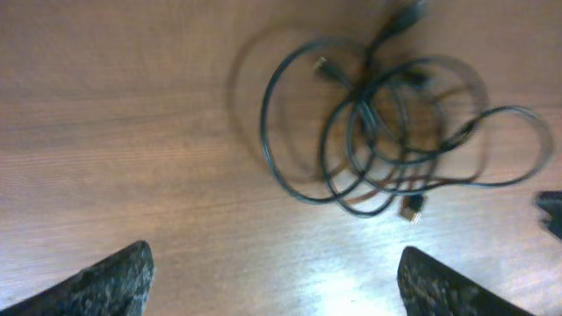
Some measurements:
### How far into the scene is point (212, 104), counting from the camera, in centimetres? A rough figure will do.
24

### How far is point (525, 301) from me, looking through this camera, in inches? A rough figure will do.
16

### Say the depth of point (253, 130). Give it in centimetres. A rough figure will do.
25

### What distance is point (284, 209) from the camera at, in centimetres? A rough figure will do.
27

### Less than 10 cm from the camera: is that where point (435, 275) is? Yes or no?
Yes.

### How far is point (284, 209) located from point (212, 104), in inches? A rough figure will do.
5

